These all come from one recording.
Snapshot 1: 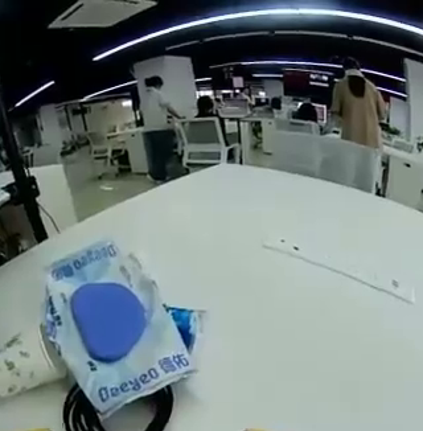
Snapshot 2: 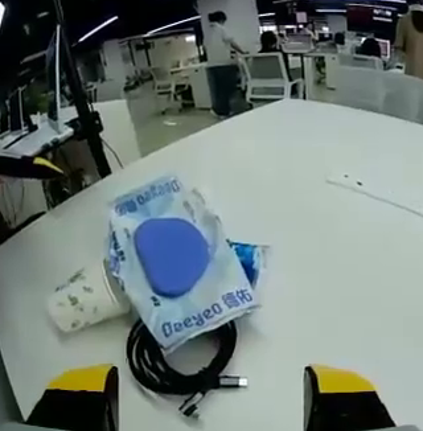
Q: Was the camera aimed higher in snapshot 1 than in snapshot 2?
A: yes
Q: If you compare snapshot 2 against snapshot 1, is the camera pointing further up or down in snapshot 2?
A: down
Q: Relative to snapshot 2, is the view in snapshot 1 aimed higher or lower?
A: higher
